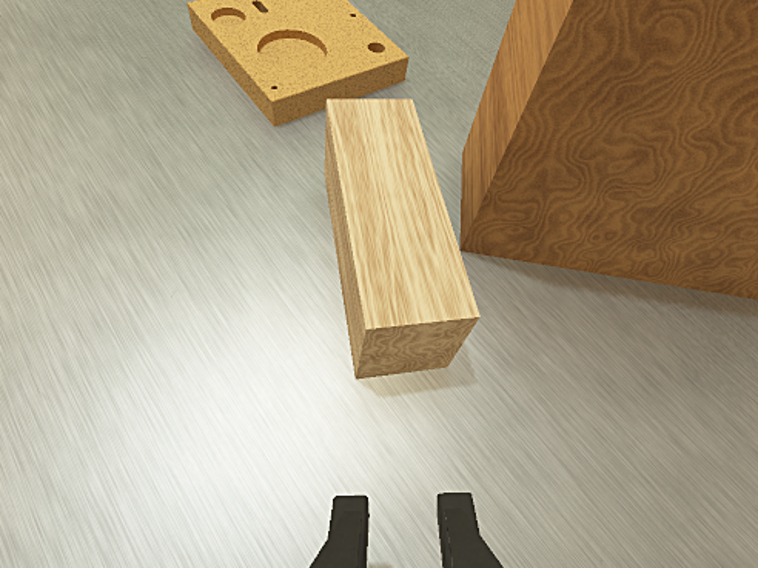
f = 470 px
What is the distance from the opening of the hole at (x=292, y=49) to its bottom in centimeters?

0.7

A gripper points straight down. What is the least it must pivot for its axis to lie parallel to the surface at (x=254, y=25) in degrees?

90

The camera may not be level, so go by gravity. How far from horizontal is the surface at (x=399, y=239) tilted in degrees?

0

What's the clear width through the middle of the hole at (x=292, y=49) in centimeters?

5.0

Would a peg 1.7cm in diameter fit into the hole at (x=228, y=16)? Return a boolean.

true

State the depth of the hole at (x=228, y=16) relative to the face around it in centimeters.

0.6

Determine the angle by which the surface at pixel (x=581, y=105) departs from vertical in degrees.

0

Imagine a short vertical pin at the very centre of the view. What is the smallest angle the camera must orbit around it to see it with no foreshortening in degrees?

58

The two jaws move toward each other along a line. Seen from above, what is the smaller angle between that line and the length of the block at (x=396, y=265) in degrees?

80

